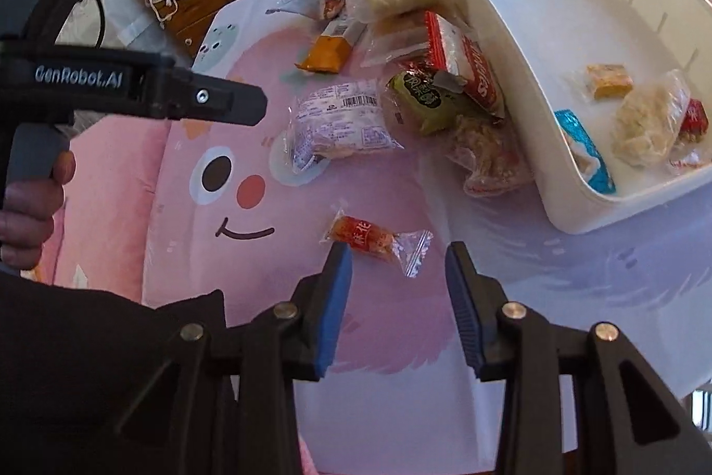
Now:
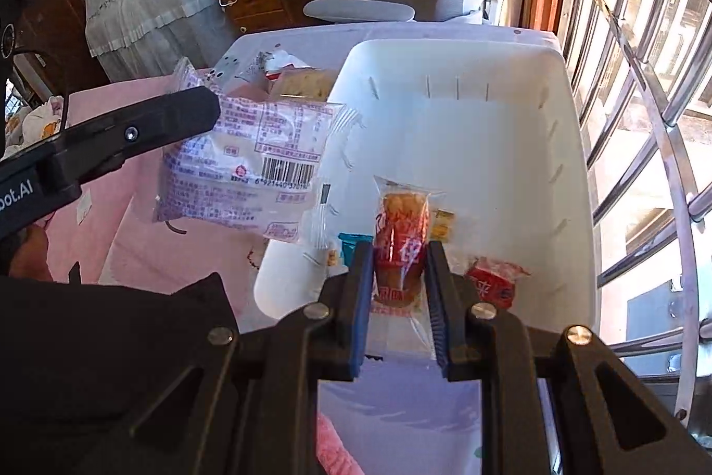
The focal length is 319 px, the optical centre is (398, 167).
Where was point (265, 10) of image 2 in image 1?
[209, 12]
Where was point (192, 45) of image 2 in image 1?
hidden
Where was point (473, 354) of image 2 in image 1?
on the gripper
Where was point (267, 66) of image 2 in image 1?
out of view
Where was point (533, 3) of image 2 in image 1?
out of view
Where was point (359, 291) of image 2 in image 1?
on the gripper
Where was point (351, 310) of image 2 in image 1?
on the gripper
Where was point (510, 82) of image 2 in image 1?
out of view
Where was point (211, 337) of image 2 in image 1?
on the gripper
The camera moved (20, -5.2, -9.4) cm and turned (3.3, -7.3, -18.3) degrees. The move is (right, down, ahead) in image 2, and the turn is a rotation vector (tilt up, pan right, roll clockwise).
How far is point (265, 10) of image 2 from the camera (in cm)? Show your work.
Same point in image 1: (209, 12)
Lens distortion: too large to triangulate
Depth by eye ≈ 127.5 cm
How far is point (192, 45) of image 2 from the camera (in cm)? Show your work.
Same point in image 1: hidden, so can't triangulate
Depth by eye ≈ 136.1 cm
